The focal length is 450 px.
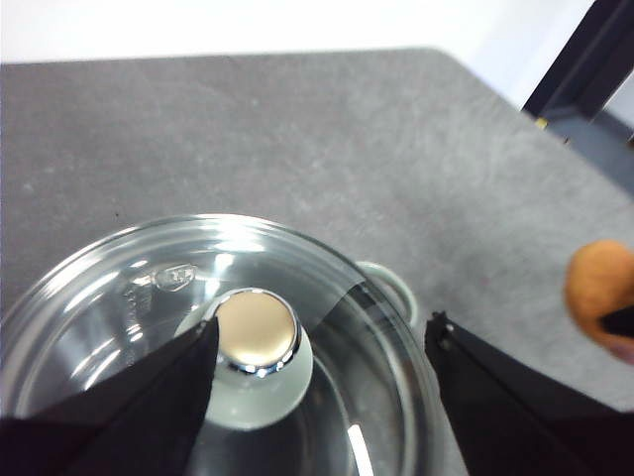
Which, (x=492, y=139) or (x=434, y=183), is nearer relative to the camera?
(x=434, y=183)

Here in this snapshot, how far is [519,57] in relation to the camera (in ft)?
4.294

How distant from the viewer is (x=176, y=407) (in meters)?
0.100

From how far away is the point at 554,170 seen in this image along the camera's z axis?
0.810 m

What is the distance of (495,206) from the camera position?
678 mm

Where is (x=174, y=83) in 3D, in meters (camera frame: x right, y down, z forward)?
(-0.212, -0.220, 0.640)

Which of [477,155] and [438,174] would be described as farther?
[477,155]

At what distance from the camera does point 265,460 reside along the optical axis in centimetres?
30.4

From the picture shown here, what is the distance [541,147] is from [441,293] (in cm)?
48.8

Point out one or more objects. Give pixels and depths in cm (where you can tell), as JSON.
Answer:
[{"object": "lid", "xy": [120, 308], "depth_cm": 28.8}, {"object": "dark post", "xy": [584, 69]}]

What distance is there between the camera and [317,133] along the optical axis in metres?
0.667

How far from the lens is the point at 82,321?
266 millimetres

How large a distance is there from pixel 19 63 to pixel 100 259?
45.5 cm

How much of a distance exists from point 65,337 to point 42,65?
476 mm

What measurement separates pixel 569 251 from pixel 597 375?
0.204 metres

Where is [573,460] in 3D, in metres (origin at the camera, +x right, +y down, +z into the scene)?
(0.038, 0.034, 0.069)

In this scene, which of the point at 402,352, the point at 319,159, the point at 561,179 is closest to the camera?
the point at 402,352

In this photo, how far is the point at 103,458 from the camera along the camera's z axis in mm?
75
